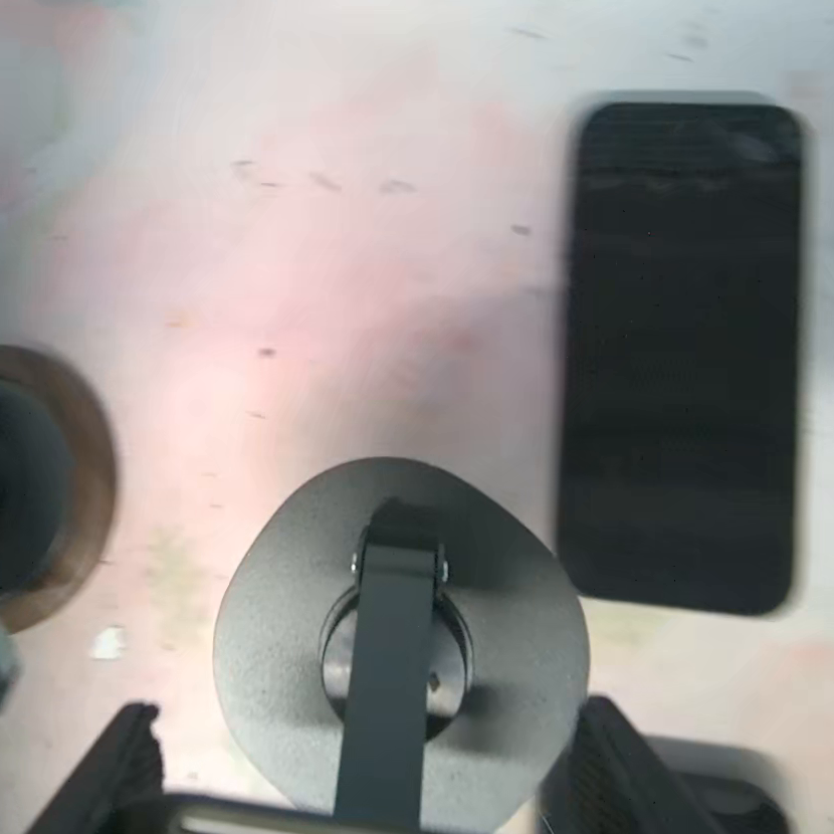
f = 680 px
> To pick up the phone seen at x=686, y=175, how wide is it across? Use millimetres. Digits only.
69
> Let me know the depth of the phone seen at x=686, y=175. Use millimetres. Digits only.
217
